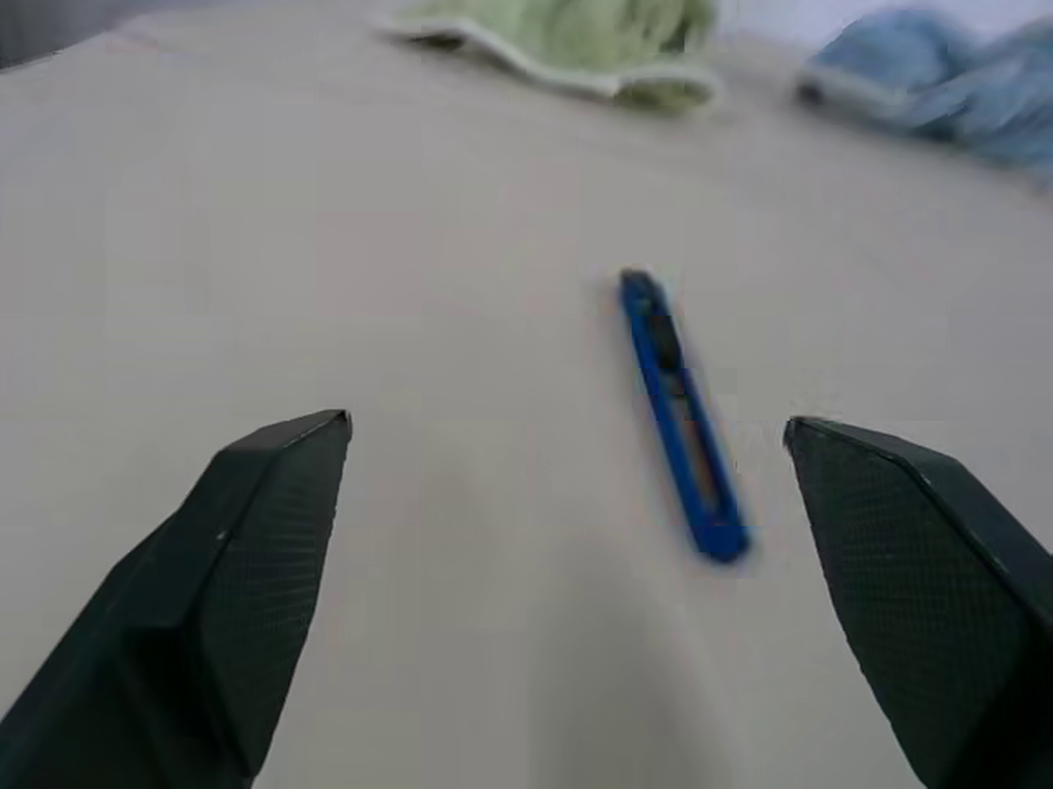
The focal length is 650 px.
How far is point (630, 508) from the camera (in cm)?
17.3
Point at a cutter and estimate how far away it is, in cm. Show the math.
Location: (683, 413)
Edge pixels: (656, 424), (705, 407)
Apparent span = √((705 − 656)² + (424 − 407)²) = 52 px
Physical span ≈ 1.7 cm
Depth = focal length × physical span / apparent span = 650 × 1.7 / 52 = 21.2 cm
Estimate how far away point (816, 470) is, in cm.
9.5
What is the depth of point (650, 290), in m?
0.242
